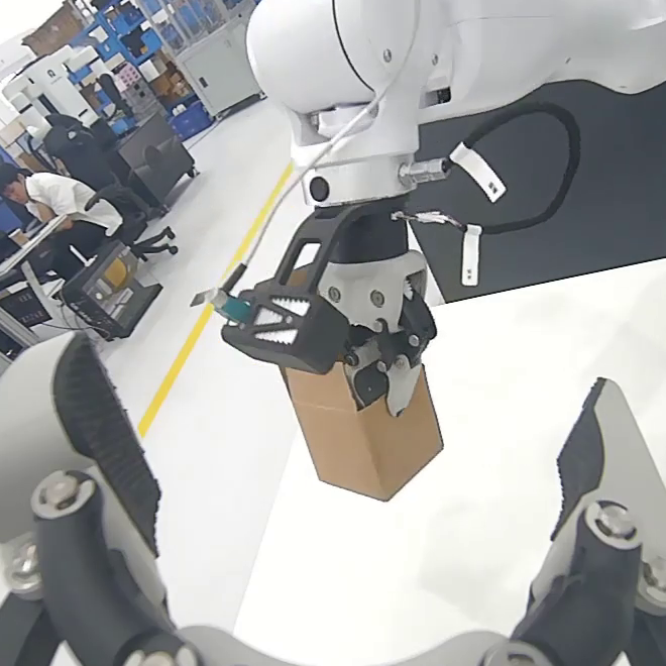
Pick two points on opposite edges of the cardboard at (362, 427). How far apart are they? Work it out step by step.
Physical span ≈ 11.1 cm
Edges: (307, 442), (434, 409)
Apparent span = sqrt((434 - 307)^2 + (442 - 409)^2) = 131 px
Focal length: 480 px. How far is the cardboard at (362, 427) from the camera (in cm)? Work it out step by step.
Distance from the camera = focal length * physical span / apparent span = 480 * 11.1 / 131 = 40.7 cm
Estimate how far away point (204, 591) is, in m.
1.53
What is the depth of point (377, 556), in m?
0.60
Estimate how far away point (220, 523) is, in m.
1.68
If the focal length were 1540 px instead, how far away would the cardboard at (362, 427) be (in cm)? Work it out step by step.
Distance from the camera = focal length * physical span / apparent span = 1540 * 11.1 / 131 = 130.5 cm
